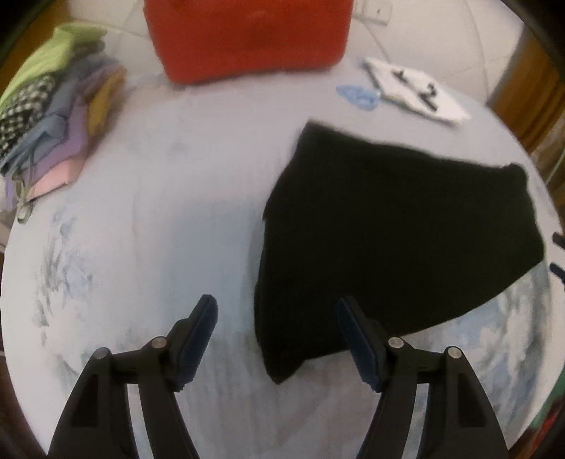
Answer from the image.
1. How far does the camera sit from the spot at [335, 76]? Answer in cm. Number only.
29.0
2. Estimate depth: the spot at [258, 394]. Answer in cm. Number only.
13.2
3. is the spot at [257, 173] more distant from the lens than the spot at [257, 410]
yep
